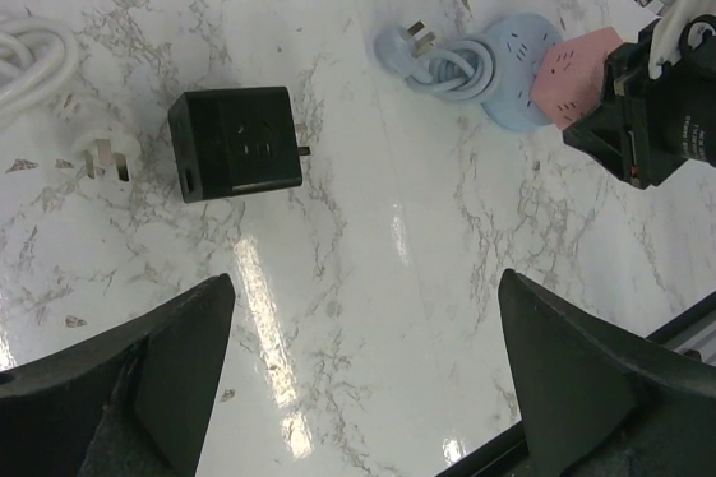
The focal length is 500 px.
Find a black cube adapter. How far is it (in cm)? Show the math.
Position in the image: (236, 148)
Opposite edges: (231, 89), (247, 193)
Apparent size = √((247 − 231)² + (193 − 89)²) = 105 px
True size ≈ 5.7 cm
Depth = focal length × true size / apparent size = 500 × 5.7 / 105 = 27.1 cm
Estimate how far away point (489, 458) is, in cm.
45.3
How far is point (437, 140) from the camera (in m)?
0.418
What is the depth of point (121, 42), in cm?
29.8
